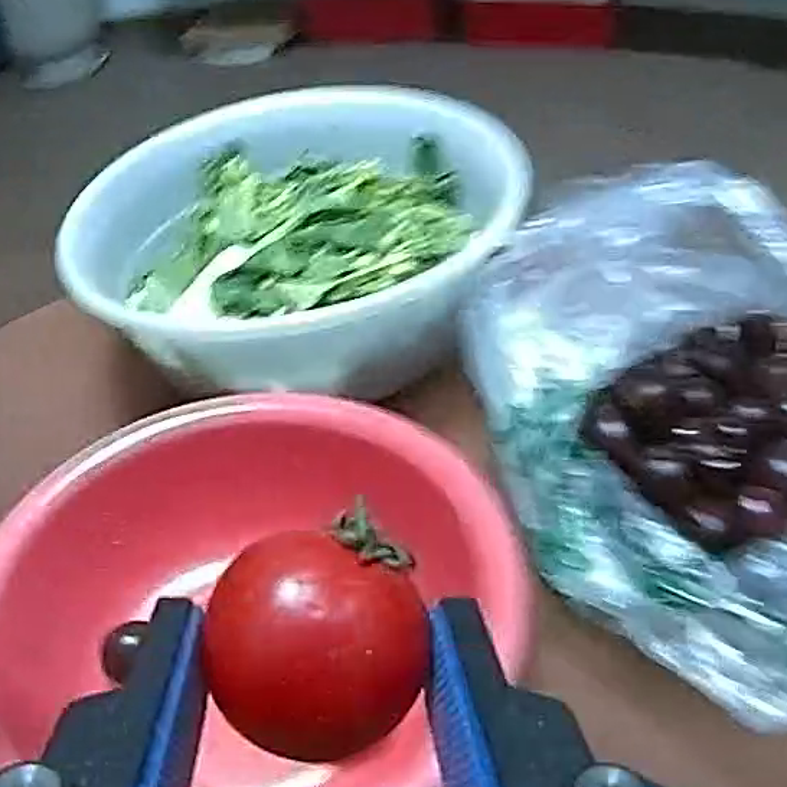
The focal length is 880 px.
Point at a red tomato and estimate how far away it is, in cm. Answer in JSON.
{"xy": [312, 624], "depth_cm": 10.6}
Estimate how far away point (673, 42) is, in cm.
185.9
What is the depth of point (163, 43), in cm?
234.3
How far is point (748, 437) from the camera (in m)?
0.32
